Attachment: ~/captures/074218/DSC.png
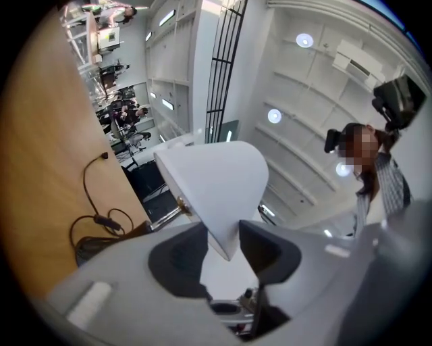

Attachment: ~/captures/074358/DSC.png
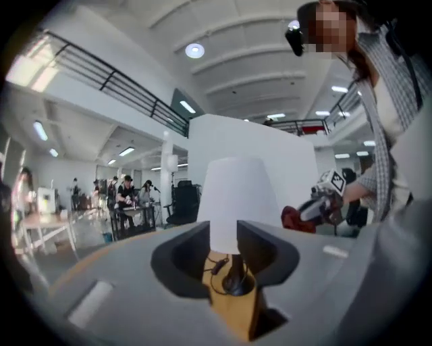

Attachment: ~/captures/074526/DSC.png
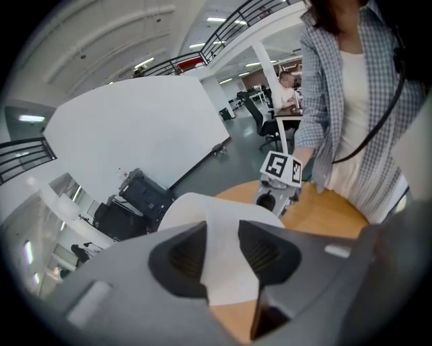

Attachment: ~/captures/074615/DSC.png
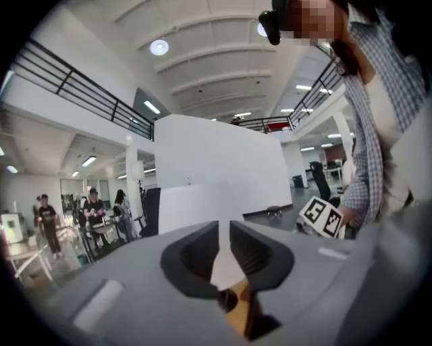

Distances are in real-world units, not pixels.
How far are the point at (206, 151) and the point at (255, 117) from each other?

5.14m

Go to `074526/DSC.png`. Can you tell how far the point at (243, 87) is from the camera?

4.93m

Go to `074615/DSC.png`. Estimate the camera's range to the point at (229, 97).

4.73m

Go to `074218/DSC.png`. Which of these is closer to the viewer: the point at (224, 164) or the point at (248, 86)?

the point at (224, 164)

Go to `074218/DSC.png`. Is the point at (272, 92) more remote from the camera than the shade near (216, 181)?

yes

